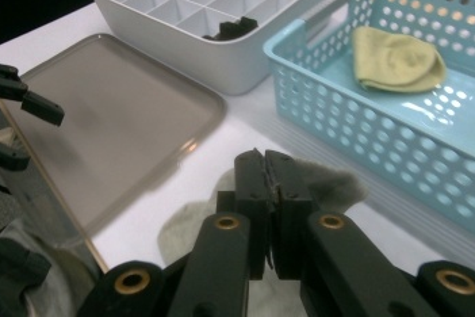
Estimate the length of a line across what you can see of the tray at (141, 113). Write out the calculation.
True span ≈ 23.5 cm
Edge pixels: (11, 189), (170, 69)
Span in the image = sqrt((170 - 11)^2 + (189 - 69)^2) = 199 px
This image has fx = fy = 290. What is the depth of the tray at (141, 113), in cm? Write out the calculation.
Distance = focal length * true span / span in the image = 290 * 23.5 / 199 = 34.2 cm
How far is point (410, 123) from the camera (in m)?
0.204
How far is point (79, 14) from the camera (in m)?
0.547
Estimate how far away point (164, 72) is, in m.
0.406
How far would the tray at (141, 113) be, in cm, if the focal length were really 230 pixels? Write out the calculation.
Distance = focal length * true span / span in the image = 230 * 23.5 / 199 = 27.2 cm
